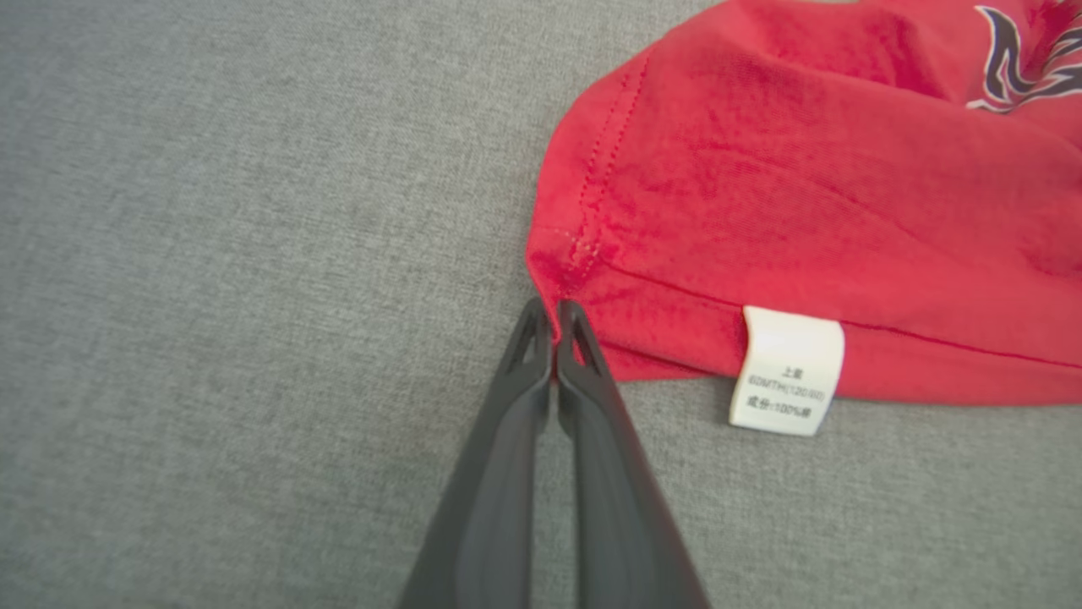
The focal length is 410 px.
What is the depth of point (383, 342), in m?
0.099
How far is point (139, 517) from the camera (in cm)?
8.3
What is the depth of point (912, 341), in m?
0.110
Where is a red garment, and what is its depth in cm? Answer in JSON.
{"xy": [816, 163], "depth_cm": 10.3}
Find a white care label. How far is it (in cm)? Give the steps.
Location: (787, 383)
Endpoints: (776, 432), (796, 315)
Span in pixels = √((796 - 776)² + (432 - 315)²) = 119 px
True span ≈ 3.0 cm
Depth = focal length · true span / span in pixels = 410 · 3.0 / 119 = 10.3 cm
